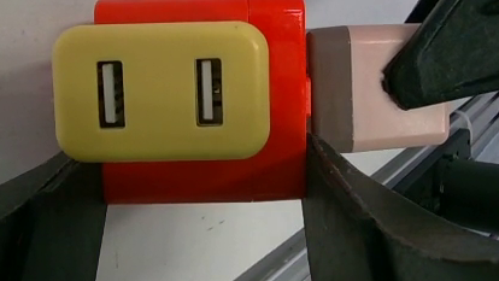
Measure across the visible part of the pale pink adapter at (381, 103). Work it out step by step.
True span ≈ 3.9 cm
Opposite edges: (376, 25), (384, 149)
Apparent span = √((384 − 376)² + (149 − 25)²) = 124 px
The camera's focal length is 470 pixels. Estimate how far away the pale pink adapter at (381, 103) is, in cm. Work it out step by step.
Depth = focal length × true span / apparent span = 470 × 3.9 / 124 = 14.8 cm
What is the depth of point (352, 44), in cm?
14.5
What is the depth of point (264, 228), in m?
0.26
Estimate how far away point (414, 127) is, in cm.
15.0
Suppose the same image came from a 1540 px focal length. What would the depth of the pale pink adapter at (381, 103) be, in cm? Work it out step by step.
Depth = focal length × true span / apparent span = 1540 × 3.9 / 124 = 48.4 cm
